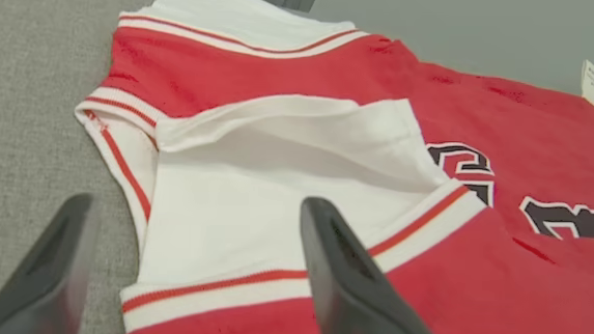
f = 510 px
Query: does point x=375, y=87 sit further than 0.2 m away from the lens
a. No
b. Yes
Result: b. Yes
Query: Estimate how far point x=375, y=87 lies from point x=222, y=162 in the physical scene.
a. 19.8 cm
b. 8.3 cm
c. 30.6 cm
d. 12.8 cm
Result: d. 12.8 cm
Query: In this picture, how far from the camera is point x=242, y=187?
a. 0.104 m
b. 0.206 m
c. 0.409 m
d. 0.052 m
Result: b. 0.206 m
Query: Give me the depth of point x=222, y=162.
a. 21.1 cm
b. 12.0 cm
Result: a. 21.1 cm
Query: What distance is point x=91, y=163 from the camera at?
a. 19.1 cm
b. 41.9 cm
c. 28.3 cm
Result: a. 19.1 cm
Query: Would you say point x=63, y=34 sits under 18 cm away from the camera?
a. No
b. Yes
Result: a. No
